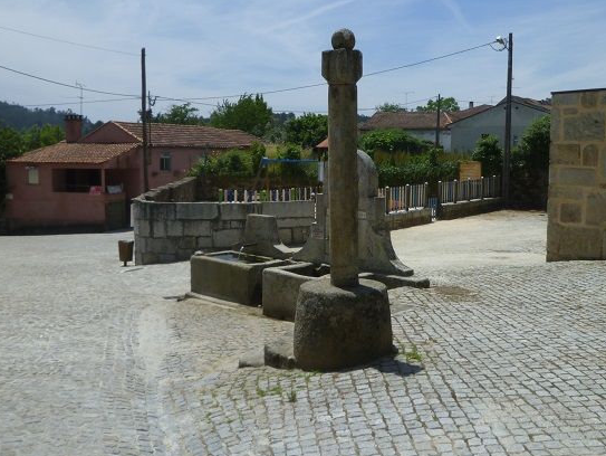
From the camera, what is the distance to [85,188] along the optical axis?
36.6 metres

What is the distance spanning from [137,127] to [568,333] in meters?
37.6

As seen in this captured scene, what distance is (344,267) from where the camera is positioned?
6.24 metres

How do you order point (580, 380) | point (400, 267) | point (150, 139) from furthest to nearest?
1. point (150, 139)
2. point (400, 267)
3. point (580, 380)

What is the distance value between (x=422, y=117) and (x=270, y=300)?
2235 inches

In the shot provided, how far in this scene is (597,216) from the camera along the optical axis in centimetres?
1035

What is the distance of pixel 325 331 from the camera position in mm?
5939

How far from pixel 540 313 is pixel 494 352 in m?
1.63

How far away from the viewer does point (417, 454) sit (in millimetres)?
4180

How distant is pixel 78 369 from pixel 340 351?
3.11 meters

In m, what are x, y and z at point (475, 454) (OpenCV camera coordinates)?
(1.05, 1.37, 4.09)

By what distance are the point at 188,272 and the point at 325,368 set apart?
911cm

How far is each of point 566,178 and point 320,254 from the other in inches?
162

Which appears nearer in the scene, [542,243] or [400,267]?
[400,267]

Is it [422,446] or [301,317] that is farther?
[301,317]

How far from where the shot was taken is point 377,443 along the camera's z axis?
439cm

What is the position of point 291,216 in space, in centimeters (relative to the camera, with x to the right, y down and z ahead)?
(-26, -28, 1658)

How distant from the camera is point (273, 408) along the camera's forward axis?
5258 millimetres

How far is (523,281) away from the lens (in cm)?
915

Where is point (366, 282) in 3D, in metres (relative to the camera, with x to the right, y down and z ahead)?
(0.60, 0.51, 6.46)

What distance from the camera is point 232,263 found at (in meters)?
10.8

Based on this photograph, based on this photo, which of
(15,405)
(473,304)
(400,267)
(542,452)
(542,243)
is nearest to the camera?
(542,452)

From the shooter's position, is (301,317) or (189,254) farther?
(189,254)
